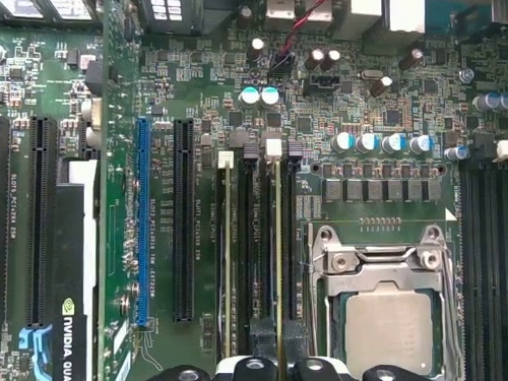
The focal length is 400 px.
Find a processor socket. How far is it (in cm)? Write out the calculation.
Location: (391, 325)
Edges: (344, 332), (433, 326)
Span in pixels = √((433 − 344)² + (332 − 326)²) = 89 px
True span ≈ 4.4 cm
Depth = focal length × true span ÷ span in pixels = 400 × 4.4 ÷ 89 = 19.8 cm
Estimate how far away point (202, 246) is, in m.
0.186
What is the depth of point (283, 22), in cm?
18.5
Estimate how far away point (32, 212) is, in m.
0.173
